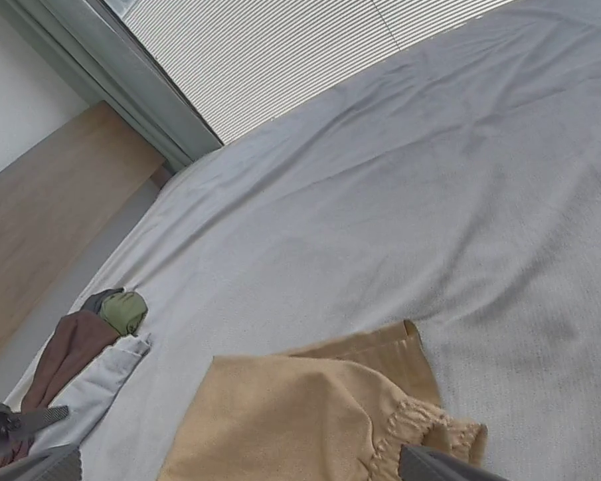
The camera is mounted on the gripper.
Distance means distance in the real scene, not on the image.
So how far is the point at x=42, y=13 from the point at x=252, y=4? 841 mm
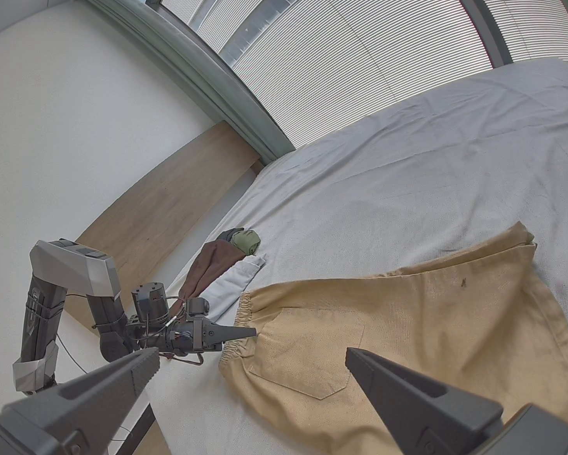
So how far is the point at x=140, y=113 from the point at x=162, y=193? 583 mm
